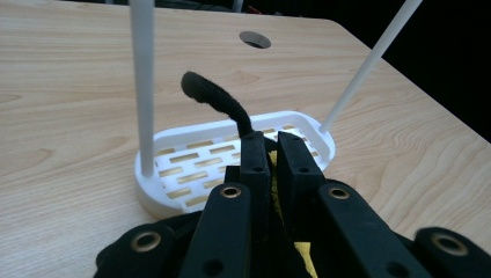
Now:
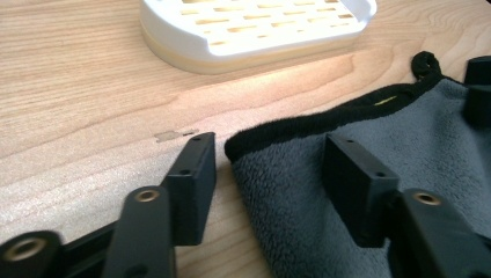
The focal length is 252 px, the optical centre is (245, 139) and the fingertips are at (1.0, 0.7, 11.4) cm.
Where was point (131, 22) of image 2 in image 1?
[129, 177]
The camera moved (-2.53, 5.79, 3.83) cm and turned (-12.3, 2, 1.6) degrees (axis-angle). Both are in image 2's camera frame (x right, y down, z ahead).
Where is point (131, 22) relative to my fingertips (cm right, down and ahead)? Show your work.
In image 1: (129, 177)
Lens distortion: small
Without the rotation = (129, 177) rotated by (12.3, -2, -1.6) degrees = (120, 126)
Parallax in y = 126 − 22 = 104 px
Pixels from centre = 126 − 139 = -13 px
Depth = (focal length × move down − pixels from centre × move ahead) / parallax = (252 × 5.79 − (-13) × 3.83) / 104 = (1459.08 − (-49.79)) / 104 = 1508.87 / 104 = 14.5 cm
Right of the camera = (x − centre x) × depth / focal length = (131 − 245) × 14.5 / 252 = -6.6 cm
Down from the camera = (y − centre y) × depth / focal length = (22 − 139) × 14.5 / 252 = -6.7 cm
From the fingertips = (right, down, depth) − fingertips = (-6.6, -6.7, 14.5) − (1.0, 0.7, 11.4) = (-7.6, -7.4, 3.1) cm
Between the fingers? no
